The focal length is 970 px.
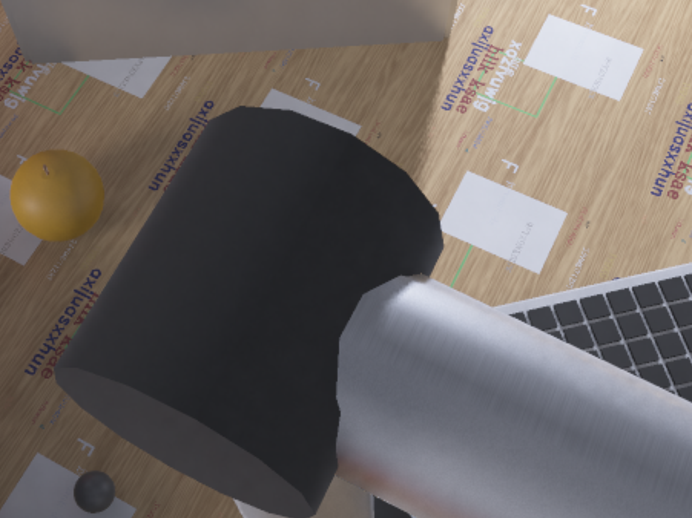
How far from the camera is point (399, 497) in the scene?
0.23m

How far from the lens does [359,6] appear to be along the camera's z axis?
29.79 inches

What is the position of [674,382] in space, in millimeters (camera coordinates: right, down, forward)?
(216, 82, 668)

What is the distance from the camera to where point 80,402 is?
246 millimetres

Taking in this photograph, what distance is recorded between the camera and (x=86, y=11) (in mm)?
729

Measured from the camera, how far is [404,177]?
23.6 centimetres

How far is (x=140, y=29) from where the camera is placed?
0.76 meters

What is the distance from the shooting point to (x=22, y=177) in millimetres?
667

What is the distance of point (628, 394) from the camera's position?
232 millimetres

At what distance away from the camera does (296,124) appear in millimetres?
233

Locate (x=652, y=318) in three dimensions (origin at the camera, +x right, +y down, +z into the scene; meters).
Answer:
(0.208, 0.040, 0.687)
